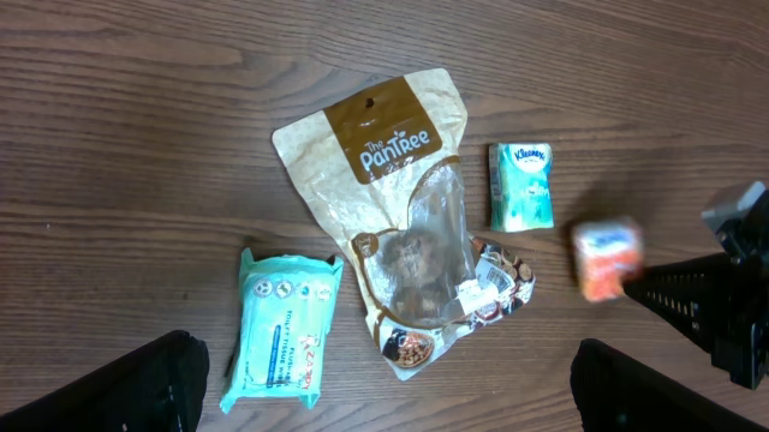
Input: The packet located at (519, 161): still ahead of the fingertips after they advance 10 centimetres in the direction they face?
A) Yes B) No
Output: A
Input: How far does the tan PanTree snack bag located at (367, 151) sit from the gripper fingertips?
A) 21 centimetres B) 10 centimetres
Output: A
Input: How far forward must the end effector still travel before its fingertips come level with the teal wipes pack located at (290, 283)?
A) 5 centimetres B) 9 centimetres C) 17 centimetres D) 33 centimetres
Output: C
Input: For alignment with the packet located at (519, 161), what lateral step should the arm take?
A) 11 centimetres to the right B) 11 centimetres to the left
Output: A
